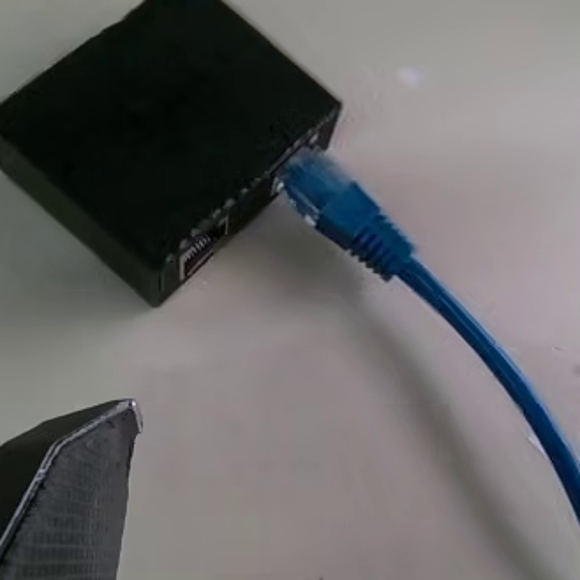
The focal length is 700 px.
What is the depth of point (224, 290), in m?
0.144
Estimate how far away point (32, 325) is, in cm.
13.4
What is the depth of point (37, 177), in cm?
13.3
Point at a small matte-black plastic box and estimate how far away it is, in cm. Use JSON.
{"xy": [159, 131], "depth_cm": 13.9}
